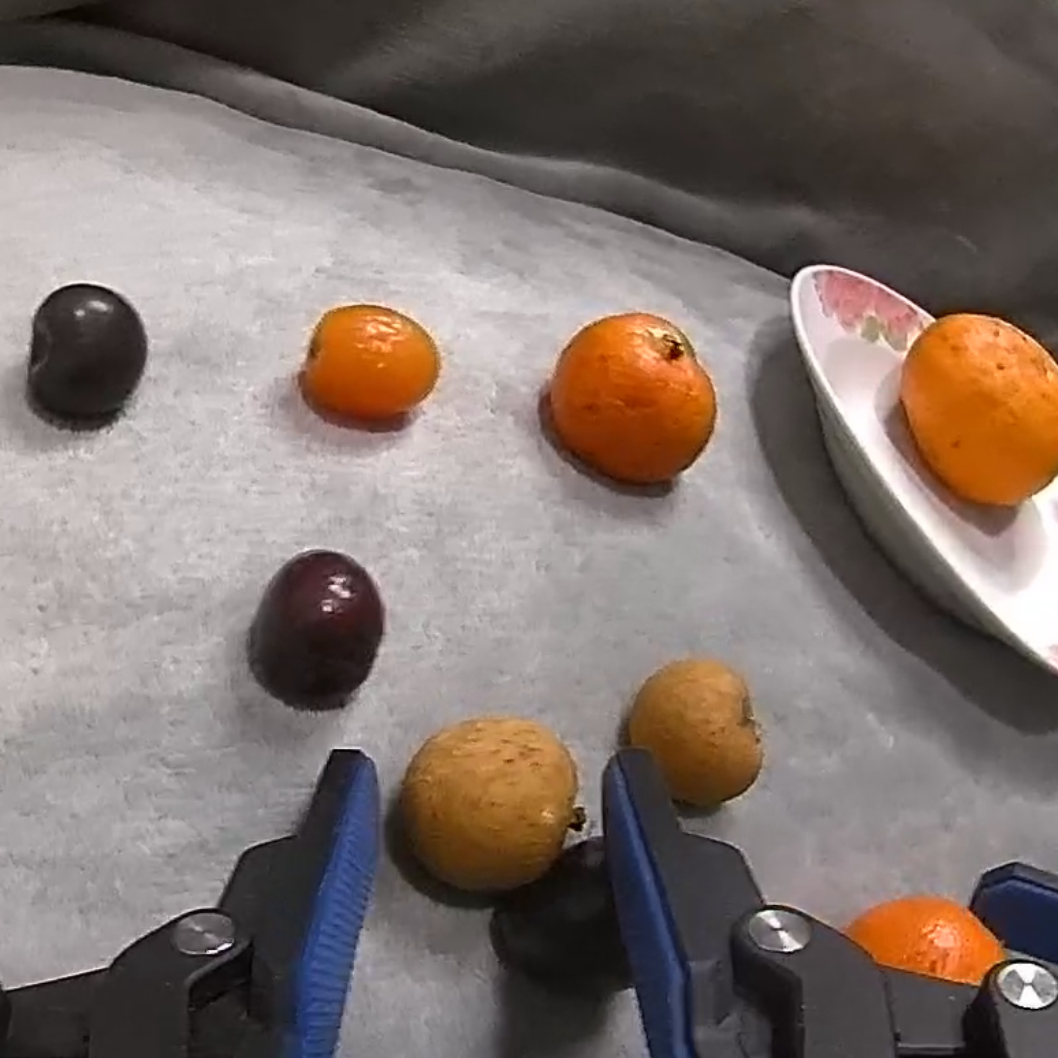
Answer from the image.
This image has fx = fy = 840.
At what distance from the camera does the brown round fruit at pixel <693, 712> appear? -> Roughly 14.6 cm.
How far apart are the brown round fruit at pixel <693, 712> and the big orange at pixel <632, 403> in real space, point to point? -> Roughly 7.3 cm in a straight line.
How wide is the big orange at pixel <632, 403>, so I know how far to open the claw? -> Best guess: 4.0 cm.
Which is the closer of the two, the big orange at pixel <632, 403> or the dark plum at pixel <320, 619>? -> The dark plum sits closer.
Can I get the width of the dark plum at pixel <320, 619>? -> Probably around 2.0 cm.
